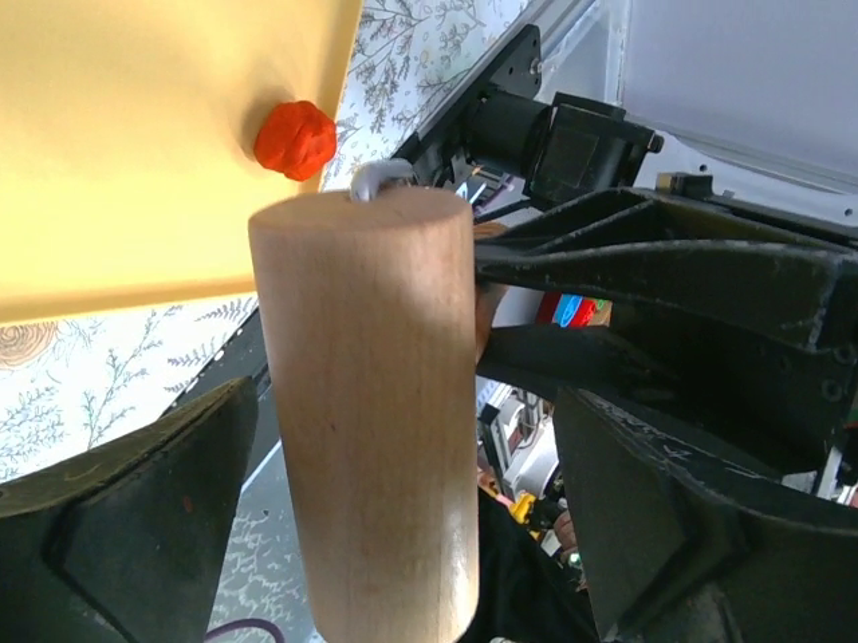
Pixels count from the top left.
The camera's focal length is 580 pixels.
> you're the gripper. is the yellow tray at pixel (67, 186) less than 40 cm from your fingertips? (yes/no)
Yes
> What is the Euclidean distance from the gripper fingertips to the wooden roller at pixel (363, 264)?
6.6 cm
